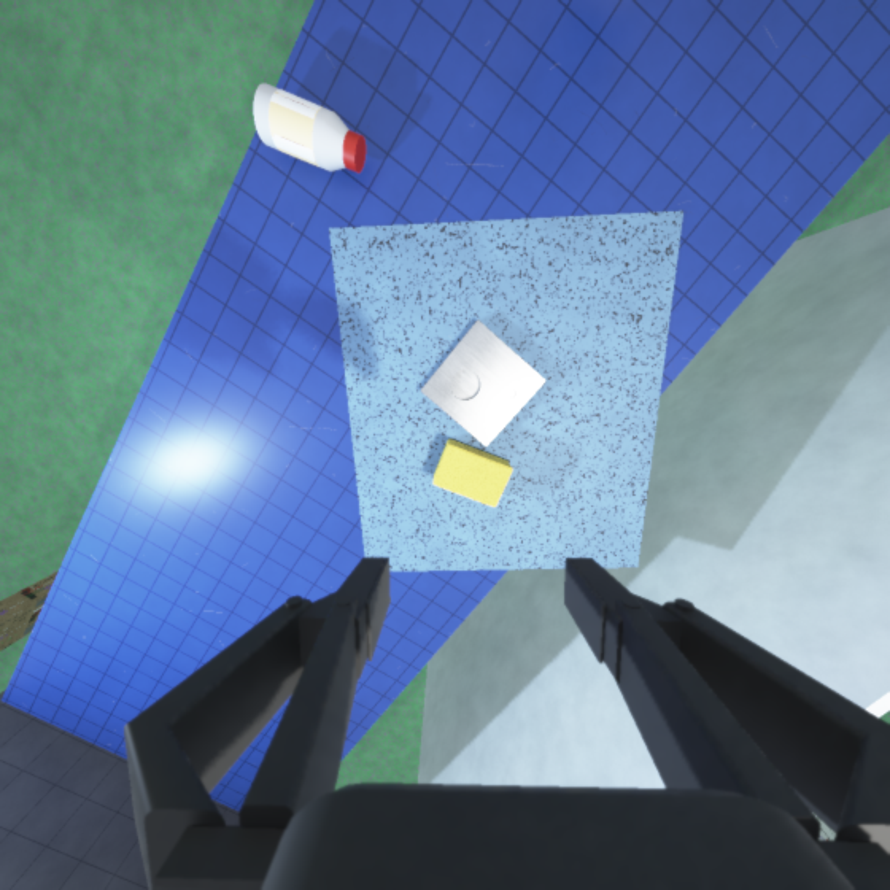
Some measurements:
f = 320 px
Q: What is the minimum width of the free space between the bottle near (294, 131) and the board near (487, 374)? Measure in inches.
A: approximately 7.7in
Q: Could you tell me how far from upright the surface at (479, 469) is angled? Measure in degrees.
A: approximately 90°
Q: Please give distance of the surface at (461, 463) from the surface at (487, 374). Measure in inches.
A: approximately 4.5in
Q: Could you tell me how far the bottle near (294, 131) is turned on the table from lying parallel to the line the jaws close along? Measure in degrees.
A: approximately 21°
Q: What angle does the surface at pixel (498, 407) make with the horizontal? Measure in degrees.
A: approximately 0°
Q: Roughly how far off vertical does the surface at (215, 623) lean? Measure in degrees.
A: approximately 90°
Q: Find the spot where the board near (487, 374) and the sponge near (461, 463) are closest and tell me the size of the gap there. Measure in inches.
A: approximately 0.3in
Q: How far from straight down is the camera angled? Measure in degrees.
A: approximately 14°
